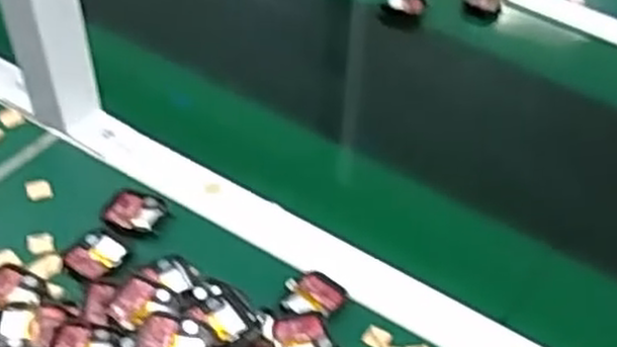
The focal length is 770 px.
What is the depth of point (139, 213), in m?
0.579
